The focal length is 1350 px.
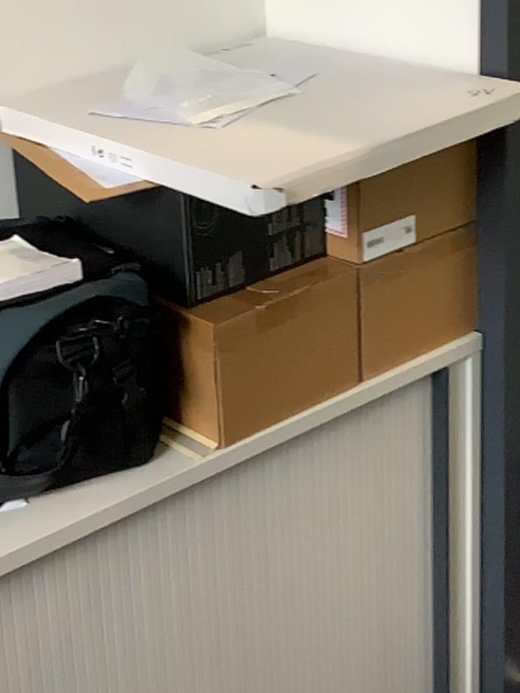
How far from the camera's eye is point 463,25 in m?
1.85

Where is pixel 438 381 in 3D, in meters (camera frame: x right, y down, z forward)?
(0.26, 0.05, 2.02)

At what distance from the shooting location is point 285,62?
192 cm

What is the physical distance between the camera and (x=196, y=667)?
1.84 metres

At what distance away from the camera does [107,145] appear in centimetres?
165

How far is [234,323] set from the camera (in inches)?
67.3

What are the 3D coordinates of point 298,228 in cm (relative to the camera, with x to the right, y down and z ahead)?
(5, -16, 179)

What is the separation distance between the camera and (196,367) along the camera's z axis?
1.68 m

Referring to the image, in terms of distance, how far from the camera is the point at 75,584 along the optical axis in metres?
1.66

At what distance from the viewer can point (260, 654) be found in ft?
6.30

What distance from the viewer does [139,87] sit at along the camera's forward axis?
1.83m
